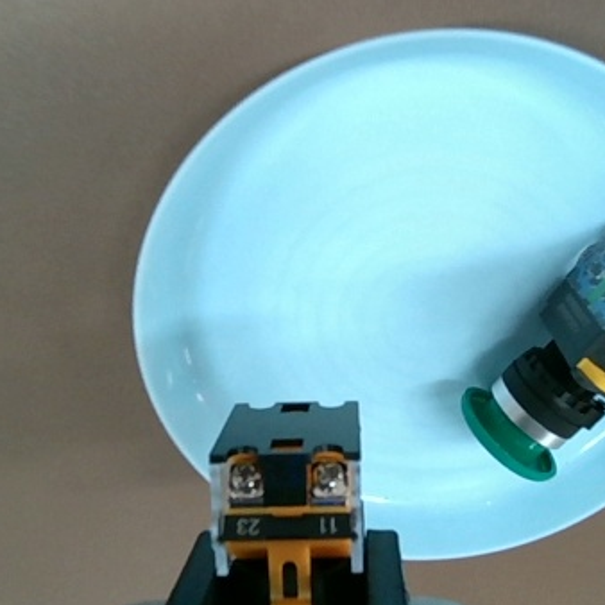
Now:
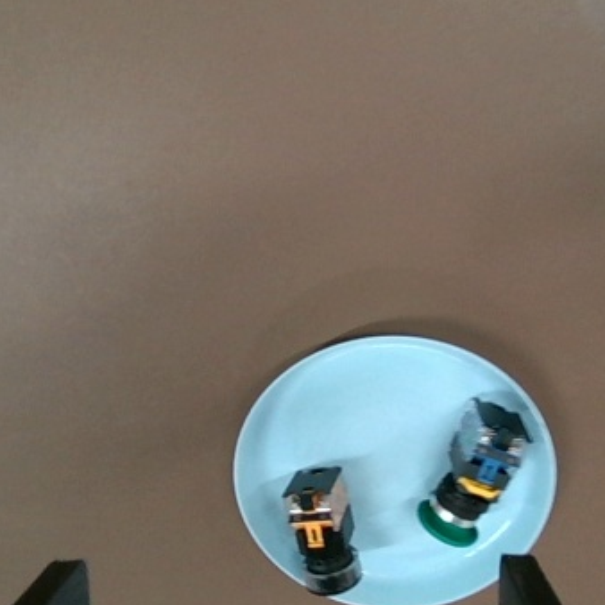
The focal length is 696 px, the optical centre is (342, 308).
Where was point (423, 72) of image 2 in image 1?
out of view
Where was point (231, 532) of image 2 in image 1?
[108, 383]
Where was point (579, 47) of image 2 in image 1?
out of view
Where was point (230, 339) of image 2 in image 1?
out of view
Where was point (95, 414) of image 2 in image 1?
out of view
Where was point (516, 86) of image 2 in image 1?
out of view
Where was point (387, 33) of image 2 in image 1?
out of view
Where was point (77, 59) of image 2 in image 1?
out of view
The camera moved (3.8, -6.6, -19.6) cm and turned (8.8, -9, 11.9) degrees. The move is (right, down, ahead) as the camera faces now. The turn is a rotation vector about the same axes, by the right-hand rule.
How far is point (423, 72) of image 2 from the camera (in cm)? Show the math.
In image 1: out of view, so can't triangulate
Estimated depth ≈ 34.1 cm
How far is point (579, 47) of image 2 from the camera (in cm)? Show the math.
In image 1: out of view, so can't triangulate
Estimated depth ≈ 33.3 cm
